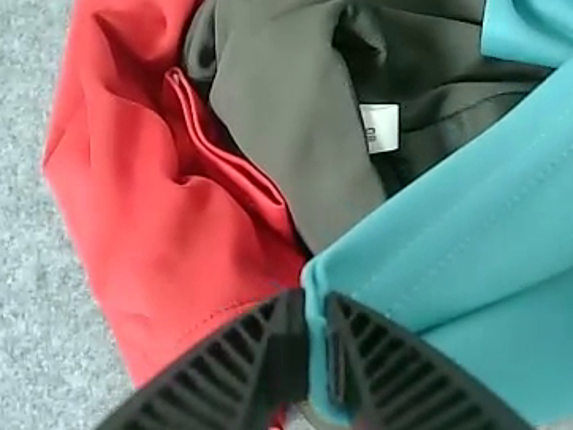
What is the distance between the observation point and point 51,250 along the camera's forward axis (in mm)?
370

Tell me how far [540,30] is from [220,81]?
11.1 centimetres

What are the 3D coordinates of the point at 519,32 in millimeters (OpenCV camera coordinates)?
(76, -60, 226)

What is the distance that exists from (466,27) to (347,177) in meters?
0.079

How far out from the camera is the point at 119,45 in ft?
0.973

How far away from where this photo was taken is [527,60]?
0.232 metres

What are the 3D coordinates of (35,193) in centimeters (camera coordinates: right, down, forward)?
(-12.7, -1.1, 37.7)

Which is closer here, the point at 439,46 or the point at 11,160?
the point at 439,46

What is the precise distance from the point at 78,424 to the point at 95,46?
0.180m

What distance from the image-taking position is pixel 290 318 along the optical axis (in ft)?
0.405

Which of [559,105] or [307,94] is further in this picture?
[307,94]

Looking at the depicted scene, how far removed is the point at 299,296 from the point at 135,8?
8.58 inches

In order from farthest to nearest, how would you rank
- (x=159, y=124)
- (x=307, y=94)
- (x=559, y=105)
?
(x=159, y=124), (x=307, y=94), (x=559, y=105)

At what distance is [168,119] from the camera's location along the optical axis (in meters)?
0.283

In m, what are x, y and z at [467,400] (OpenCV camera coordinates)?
(0.025, 0.026, 0.098)

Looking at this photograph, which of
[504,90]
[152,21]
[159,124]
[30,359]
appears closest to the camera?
[504,90]

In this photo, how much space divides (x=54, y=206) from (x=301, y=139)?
0.195m

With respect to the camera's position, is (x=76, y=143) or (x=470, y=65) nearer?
(x=470, y=65)

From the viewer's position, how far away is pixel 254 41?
0.234 metres

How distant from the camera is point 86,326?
355 millimetres

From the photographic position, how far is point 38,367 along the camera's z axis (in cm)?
36.9

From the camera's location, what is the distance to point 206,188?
0.802 ft

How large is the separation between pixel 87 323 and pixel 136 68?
129 mm
